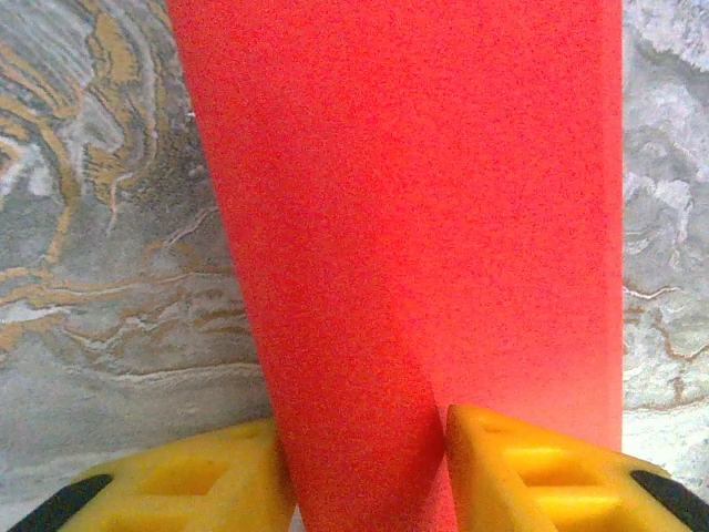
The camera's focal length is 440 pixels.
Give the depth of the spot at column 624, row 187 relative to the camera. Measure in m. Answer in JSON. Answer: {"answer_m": 0.104}
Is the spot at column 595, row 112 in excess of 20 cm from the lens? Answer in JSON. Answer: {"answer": false}
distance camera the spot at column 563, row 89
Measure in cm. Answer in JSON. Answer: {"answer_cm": 8.7}
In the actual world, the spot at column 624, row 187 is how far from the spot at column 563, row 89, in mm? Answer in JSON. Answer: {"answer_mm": 33}
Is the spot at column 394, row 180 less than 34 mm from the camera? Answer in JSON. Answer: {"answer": false}
